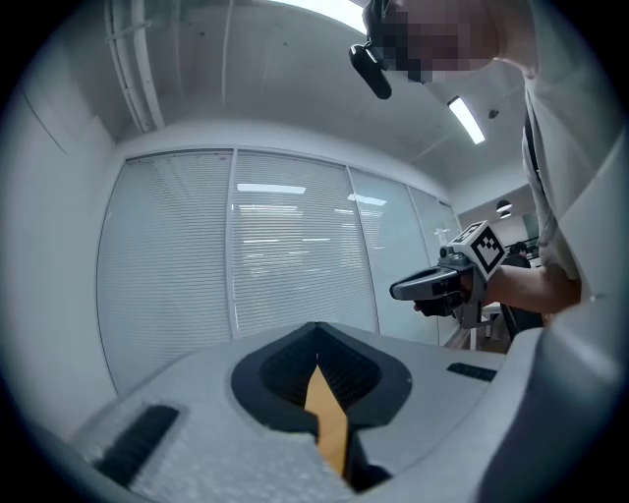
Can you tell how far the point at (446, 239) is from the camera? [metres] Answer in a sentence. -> The point at (446, 239) lies at roughly 2.111 m from the camera.
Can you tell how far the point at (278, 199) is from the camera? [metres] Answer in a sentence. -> The point at (278, 199) lies at roughly 1.099 m from the camera.
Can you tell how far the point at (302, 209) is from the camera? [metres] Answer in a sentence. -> The point at (302, 209) lies at roughly 1.156 m from the camera.
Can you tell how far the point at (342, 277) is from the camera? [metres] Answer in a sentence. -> The point at (342, 277) lies at roughly 1.154 m from the camera.
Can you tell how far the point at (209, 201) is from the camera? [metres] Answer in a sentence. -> The point at (209, 201) lies at roughly 0.887 m from the camera.
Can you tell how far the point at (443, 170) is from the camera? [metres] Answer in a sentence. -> The point at (443, 170) lies at roughly 2.741 m from the camera.
